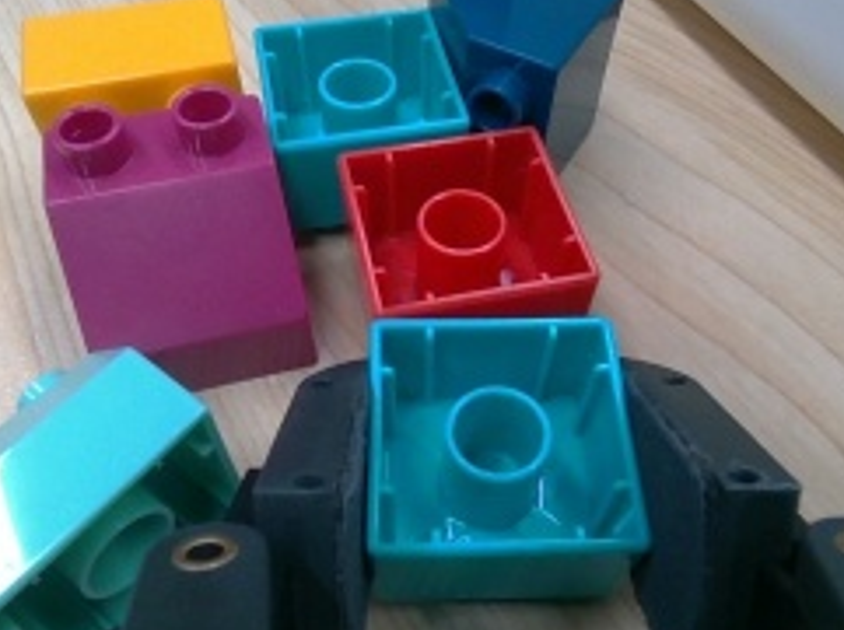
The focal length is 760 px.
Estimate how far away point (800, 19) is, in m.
0.14
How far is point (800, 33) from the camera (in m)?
0.14
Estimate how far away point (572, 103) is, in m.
0.13
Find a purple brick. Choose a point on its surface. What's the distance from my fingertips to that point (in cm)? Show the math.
Where the fingertips would meet: pixel (489, 412), depth ≈ 11.2 cm
Purple brick: pixel (166, 204), depth ≈ 10.5 cm
Forward = object depth − fingertip depth = 10.5 − 11.2 = -0.7 cm
Right of the fingertips ≈ -4.5 cm
Down from the fingertips ≈ -2.9 cm
Straight-line distance = √(forward² + right² + down²) = √((-0.7)² + (-4.5)² + (-2.9)²) = 5.4 cm
